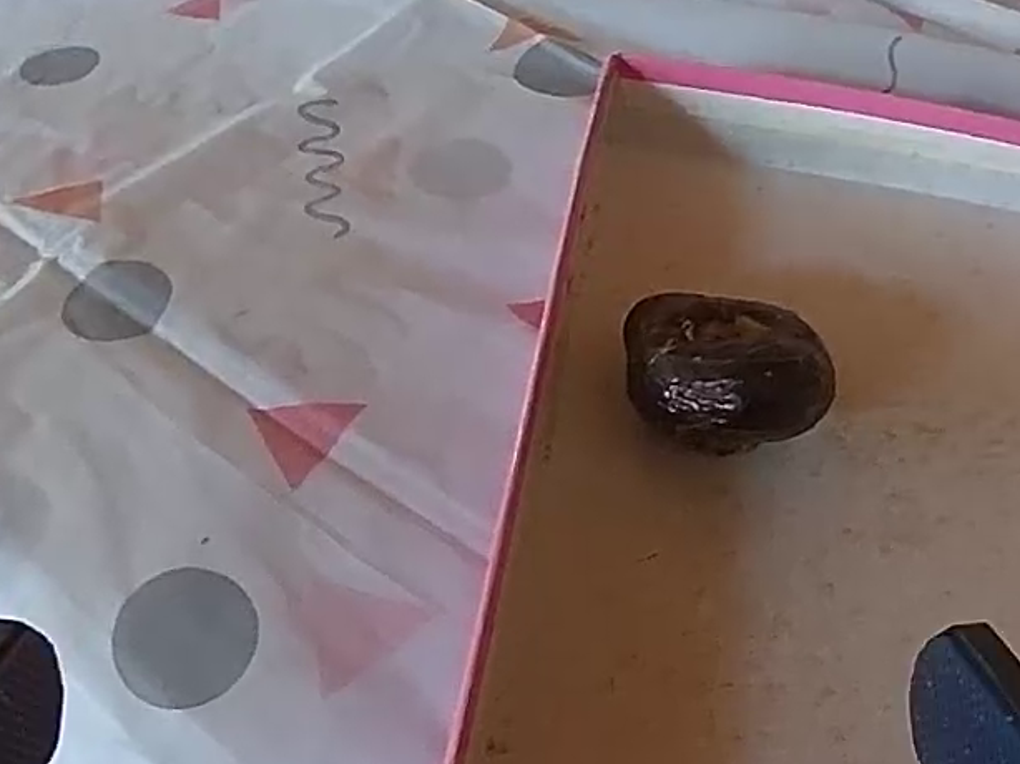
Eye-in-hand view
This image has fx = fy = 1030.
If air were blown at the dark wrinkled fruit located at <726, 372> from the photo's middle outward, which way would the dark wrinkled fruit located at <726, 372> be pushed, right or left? Right
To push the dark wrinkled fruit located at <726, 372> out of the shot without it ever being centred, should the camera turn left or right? Left
